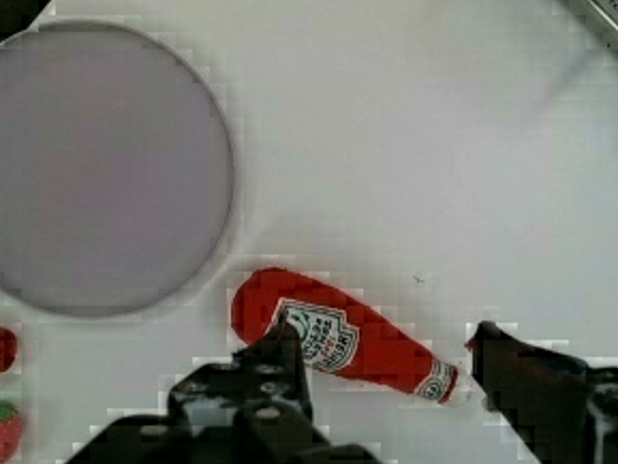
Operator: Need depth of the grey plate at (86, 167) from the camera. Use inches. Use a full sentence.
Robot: Measured from the camera, the grey plate at (86, 167) is 20.8 in away.
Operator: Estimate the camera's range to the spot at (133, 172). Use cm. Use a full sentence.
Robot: The spot at (133, 172) appears at a camera distance of 54.3 cm.
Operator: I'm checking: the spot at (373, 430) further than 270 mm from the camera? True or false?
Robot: true
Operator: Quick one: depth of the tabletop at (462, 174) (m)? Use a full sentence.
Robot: The tabletop at (462, 174) has a depth from the camera of 0.582 m.
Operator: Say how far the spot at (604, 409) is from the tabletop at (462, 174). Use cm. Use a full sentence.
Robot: The distance of the spot at (604, 409) from the tabletop at (462, 174) is about 47.2 cm.
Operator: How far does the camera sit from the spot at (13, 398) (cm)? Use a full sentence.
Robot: Along the camera's viewing axis, the spot at (13, 398) is 54.0 cm out.
